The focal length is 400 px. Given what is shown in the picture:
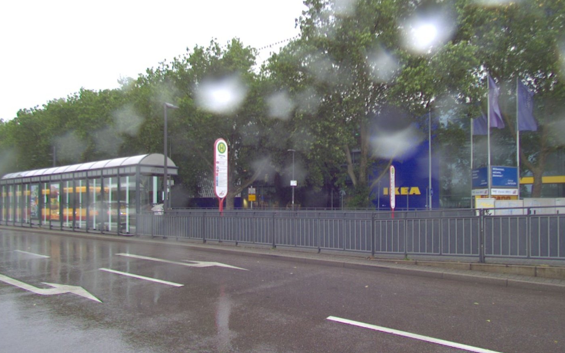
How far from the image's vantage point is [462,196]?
54.3m

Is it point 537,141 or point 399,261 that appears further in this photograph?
point 537,141

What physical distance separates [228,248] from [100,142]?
4896 cm

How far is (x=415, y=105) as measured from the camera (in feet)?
89.1

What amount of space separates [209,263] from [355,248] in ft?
16.7

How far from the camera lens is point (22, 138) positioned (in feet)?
198

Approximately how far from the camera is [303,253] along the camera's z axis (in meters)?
9.50

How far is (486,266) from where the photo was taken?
6.96 m

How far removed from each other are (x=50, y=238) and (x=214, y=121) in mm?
23141

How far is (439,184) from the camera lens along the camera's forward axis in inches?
2222

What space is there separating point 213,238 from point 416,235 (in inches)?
243

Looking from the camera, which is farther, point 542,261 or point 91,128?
point 91,128

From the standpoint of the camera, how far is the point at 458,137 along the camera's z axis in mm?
35314

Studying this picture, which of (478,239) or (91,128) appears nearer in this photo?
(478,239)

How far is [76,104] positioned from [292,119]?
1590 inches

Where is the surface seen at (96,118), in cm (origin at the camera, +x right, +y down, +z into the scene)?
(-2421, -726, 5218)

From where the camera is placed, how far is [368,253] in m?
8.70

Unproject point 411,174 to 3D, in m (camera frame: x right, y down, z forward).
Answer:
(18.87, -0.30, 58.99)

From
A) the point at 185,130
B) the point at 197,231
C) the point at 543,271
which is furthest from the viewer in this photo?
the point at 185,130

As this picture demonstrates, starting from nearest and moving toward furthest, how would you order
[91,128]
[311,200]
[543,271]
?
[543,271]
[91,128]
[311,200]

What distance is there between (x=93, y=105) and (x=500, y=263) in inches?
2409

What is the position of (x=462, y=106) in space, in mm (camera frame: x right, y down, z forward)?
(12485, -4717, 28199)

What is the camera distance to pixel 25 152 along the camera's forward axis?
6257cm
